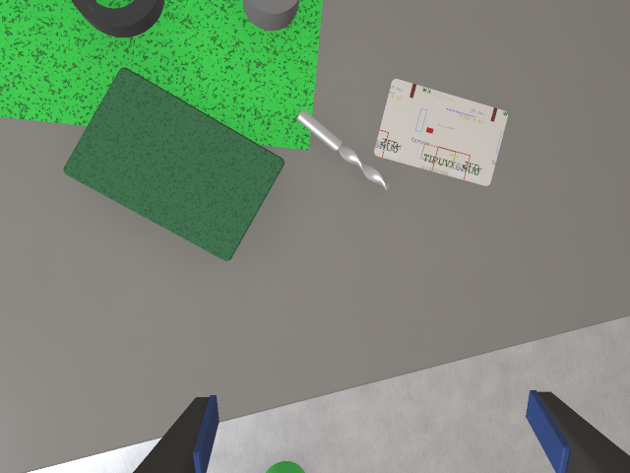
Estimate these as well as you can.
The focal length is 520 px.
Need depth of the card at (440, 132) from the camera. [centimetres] 36.1
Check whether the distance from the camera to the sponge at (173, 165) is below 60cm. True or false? true
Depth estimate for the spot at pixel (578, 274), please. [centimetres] 38.0
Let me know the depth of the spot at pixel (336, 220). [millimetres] 357
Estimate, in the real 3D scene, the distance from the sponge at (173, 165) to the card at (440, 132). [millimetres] 180
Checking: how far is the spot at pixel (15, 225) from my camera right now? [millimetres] 333
